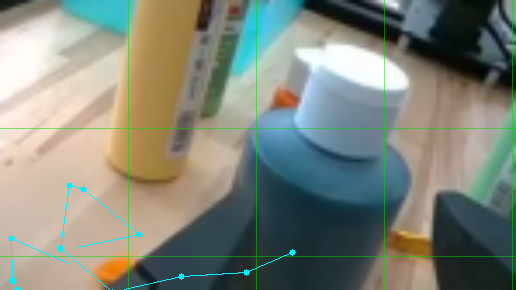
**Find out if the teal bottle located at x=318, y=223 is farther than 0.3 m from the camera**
no

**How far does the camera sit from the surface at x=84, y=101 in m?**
0.466 m

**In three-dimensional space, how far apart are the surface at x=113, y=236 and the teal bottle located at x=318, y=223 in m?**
0.214 m

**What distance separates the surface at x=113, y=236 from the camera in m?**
0.355 m

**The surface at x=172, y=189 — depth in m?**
0.403 m

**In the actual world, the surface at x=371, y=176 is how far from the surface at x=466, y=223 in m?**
0.079 m

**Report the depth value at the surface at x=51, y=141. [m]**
0.413 m

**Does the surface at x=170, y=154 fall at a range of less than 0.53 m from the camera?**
yes

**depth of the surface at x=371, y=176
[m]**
0.170 m

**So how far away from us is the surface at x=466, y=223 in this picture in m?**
0.091 m

